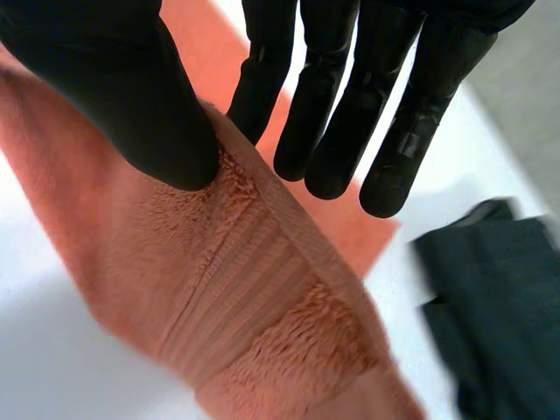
What depth would a depth sensor at the camera report for the surface at (x=559, y=165)? Tell me briefly.
Answer:
Depth: 54.4 cm.
Length of the straight line joining the surface at (x=536, y=345) and the surface at (x=420, y=354)? Answer in a sentence.
Answer:
My estimate is 9.7 cm.
The surface at (x=420, y=354) is how far from the camera? Answer in a sentence.
Answer:
That's 31.1 cm.
